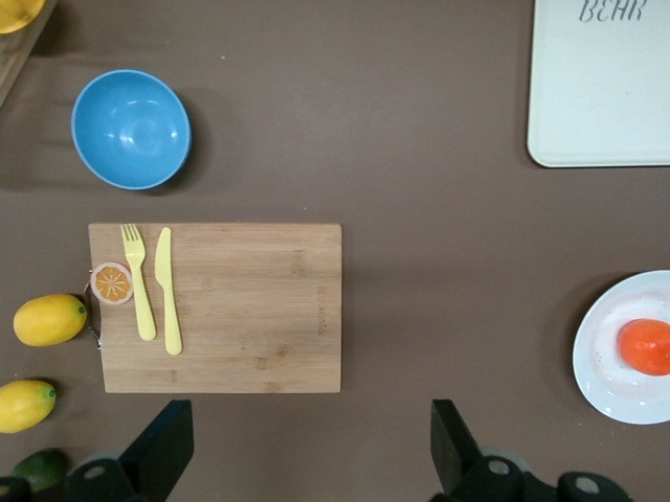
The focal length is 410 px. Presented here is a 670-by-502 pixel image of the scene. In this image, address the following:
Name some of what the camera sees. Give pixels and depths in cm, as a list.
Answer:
- plate (607, 350): 58.1 cm
- orange (645, 347): 53.7 cm
- cutting board (220, 306): 54.4 cm

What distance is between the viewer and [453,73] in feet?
1.690

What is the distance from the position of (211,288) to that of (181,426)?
415mm

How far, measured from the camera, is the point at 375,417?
58.9 cm

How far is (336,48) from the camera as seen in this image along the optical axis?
1.663ft

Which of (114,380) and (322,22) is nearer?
(322,22)

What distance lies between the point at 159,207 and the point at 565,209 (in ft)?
1.788

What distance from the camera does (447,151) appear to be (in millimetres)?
531

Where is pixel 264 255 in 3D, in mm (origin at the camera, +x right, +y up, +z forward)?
(-97, 0, 534)

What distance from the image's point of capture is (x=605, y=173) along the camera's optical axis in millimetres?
540

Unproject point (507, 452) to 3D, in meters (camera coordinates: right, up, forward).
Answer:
(0.252, -0.294, 0.600)

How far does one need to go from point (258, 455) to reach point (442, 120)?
0.538 m

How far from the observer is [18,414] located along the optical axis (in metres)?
0.515

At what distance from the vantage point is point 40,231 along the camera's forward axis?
1.754ft

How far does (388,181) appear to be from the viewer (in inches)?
21.08

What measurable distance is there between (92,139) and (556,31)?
0.587 meters

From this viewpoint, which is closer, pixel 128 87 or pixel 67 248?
pixel 128 87
